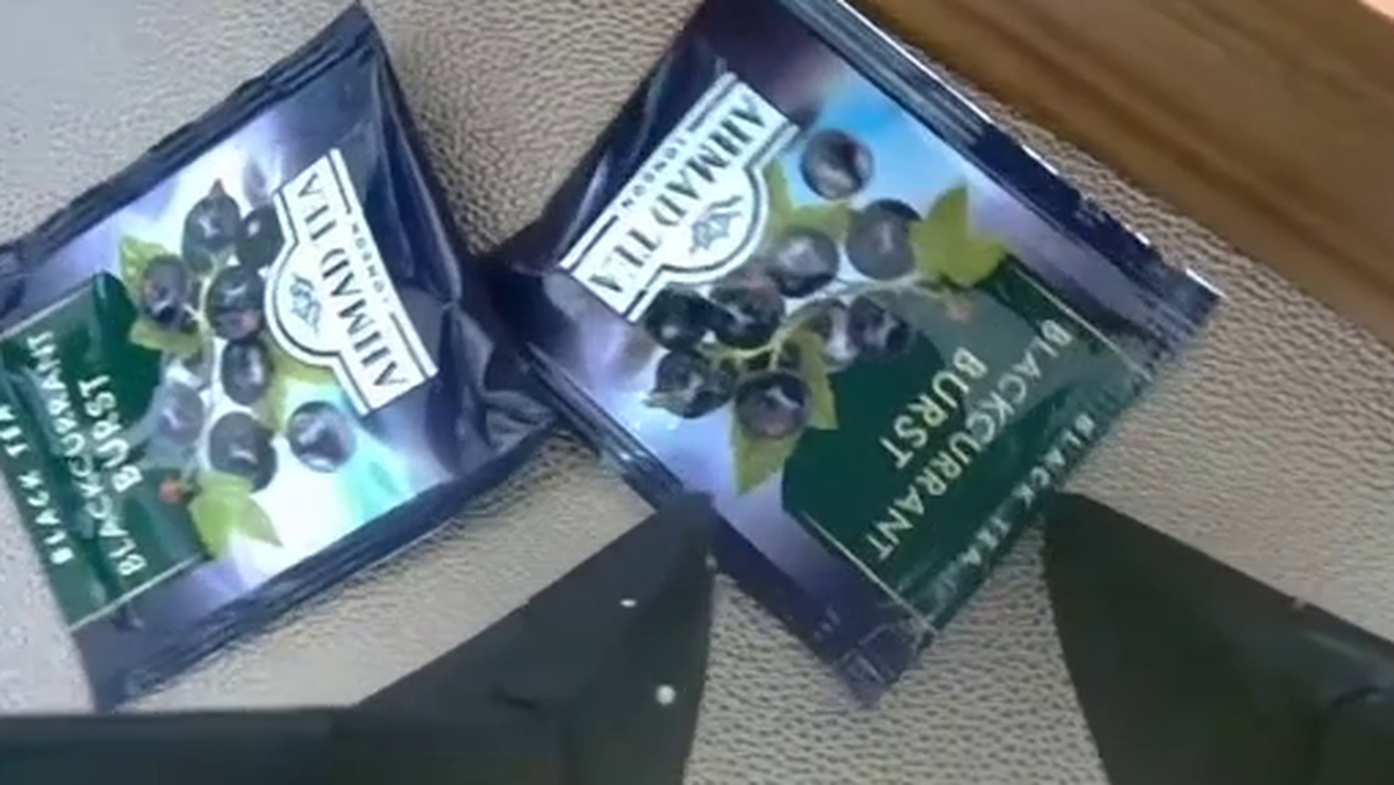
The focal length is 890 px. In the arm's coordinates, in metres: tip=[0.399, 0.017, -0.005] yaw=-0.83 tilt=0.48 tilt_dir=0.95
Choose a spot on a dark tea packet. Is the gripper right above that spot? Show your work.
Dark tea packet: pixel (856, 400)
Going straight down, the gripper lands at: (894, 529)
Offset right in the image: about -0.004 m
Offset up in the image: about 0.016 m
Image right, in the arm's axes = (cos(yaw), sin(yaw)) = (cos(-0.83), sin(-0.83)) = (0.675, -0.738)
Image up, in the arm's axes = (-sin(yaw), cos(yaw)) = (0.738, 0.675)
Move = offset right * image right + offset up * image up = -0.004 * (0.675, -0.738) + 0.016 * (0.738, 0.675) = (0.009, 0.014) m
Target = tip + move = (0.399, 0.017) + (0.009, 0.014) = (0.408, 0.031) m
Length of the move = sqrt(0.009^2 + 0.014^2) = 0.017 m
Lined up (within 0.02 m)? 0.017 < 0.02, so yes
